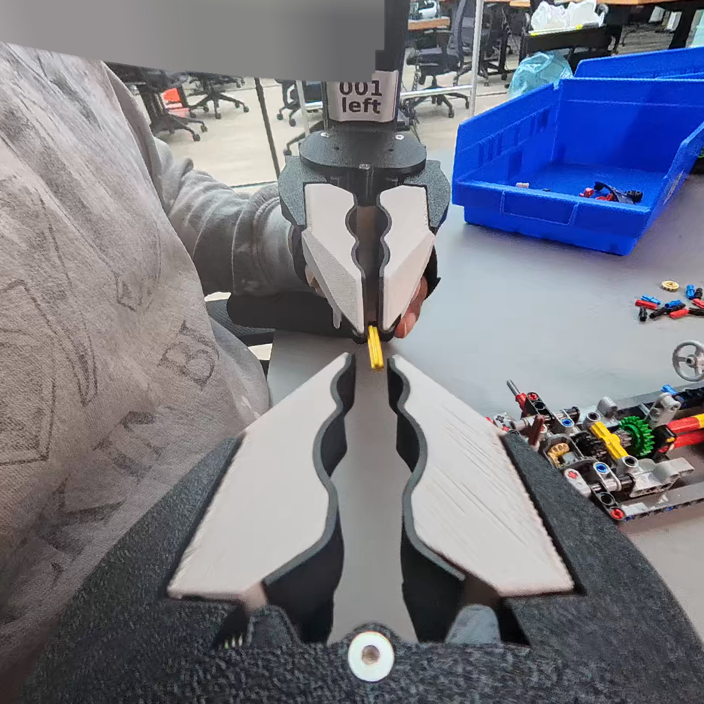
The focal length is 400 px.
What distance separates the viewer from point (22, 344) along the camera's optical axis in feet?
0.482

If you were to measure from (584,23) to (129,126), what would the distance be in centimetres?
277.3

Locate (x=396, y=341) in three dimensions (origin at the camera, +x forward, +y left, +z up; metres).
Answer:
(0.340, -0.039, 0.007)

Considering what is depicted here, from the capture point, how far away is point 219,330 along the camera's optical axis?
29.7 cm

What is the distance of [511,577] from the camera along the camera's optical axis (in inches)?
2.35

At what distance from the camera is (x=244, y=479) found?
0.270ft

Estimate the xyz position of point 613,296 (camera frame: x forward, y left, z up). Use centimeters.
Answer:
(35.3, -23.5, 4.7)

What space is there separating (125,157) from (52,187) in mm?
63

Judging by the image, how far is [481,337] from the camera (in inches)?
13.01

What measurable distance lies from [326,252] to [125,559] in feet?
0.477

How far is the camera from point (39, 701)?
48mm

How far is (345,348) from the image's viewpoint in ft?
1.123

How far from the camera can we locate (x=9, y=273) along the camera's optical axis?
0.495ft

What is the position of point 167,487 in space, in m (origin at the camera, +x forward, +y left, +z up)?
(0.184, 0.085, -0.064)

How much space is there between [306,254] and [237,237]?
0.594 feet

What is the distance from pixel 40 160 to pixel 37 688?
0.655 ft

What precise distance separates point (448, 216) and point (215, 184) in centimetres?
28.4

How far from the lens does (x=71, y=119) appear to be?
0.209 metres
